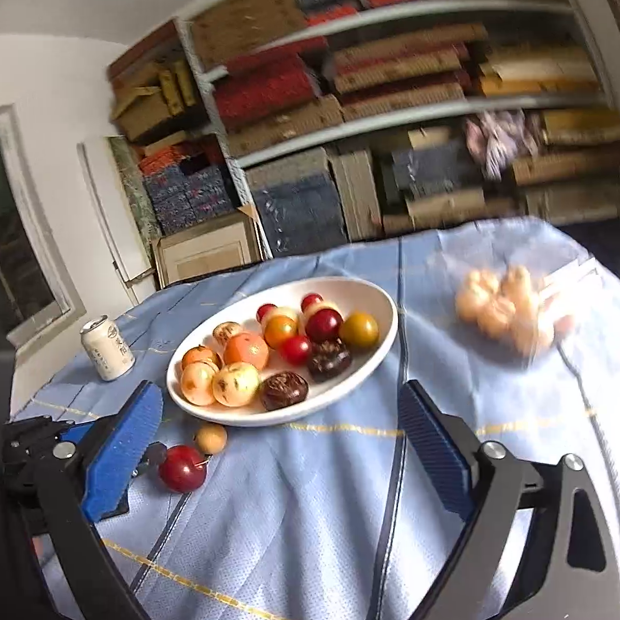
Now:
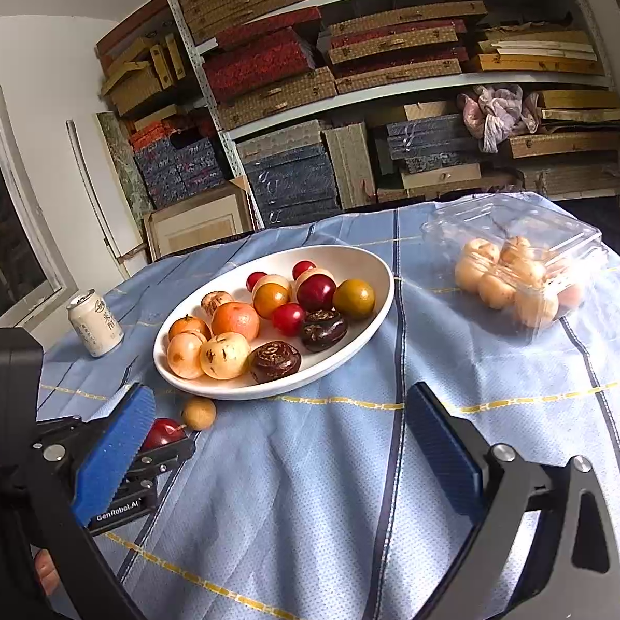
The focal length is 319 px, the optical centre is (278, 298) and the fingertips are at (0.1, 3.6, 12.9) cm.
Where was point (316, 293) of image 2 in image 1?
[324, 326]
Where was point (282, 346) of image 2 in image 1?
[291, 376]
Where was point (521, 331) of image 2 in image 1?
[518, 359]
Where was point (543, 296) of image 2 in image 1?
[538, 324]
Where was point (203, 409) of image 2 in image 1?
[214, 434]
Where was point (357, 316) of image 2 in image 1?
[361, 348]
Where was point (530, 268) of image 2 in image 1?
[526, 298]
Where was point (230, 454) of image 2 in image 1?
[240, 477]
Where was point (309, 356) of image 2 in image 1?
[316, 385]
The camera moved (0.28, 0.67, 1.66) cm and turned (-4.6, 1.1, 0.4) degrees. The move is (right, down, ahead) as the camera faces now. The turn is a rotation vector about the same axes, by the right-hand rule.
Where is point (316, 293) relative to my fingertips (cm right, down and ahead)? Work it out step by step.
Same point in image 1: (324, 326)
Lens distortion: small
Without the rotation = (324, 326) rotated by (4.6, -1.1, -0.4) degrees = (318, 300)
Parallax in y = 300 − 293 = 7 px, too small to triangulate
Depth ≈ 30.1 cm
Right of the camera = (x − centre x) × depth ÷ focal length = (316 − 278) × 30.1 ÷ 319 = 3.6 cm
Down from the camera = (y − centre y) × depth ÷ focal length = (293 − 298) × 30.1 ÷ 319 = -0.5 cm
Offset = (right, down, depth) − fingertips = (3.6, -0.5, 30.1) − (0.1, 3.6, 12.9) = (3.5, -4.1, 17.2) cm
If I closed now, would that point be between the fingertips? no
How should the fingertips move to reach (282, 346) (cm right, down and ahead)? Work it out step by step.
Same point in image 1: (291, 376)
Lens distortion: small
Without the rotation = (291, 376) rotated by (4.6, -1.1, -0.4) degrees = (285, 349)
Parallax in x = 285 − 282 = 3 px, too small to triangulate
Depth ≈ 26.3 cm
Right of the camera = (x − centre x) × depth ÷ focal length = (282 − 278) × 26.3 ÷ 319 = 0.3 cm
Down from the camera = (y − centre y) × depth ÷ focal length = (346 − 298) × 26.3 ÷ 319 = 4.0 cm
Offset = (right, down, depth) − fingertips = (0.3, 4.0, 26.3) − (0.1, 3.6, 12.9) = (0.2, 0.4, 13.4) cm
If I closed now, would that point be between the fingertips? no
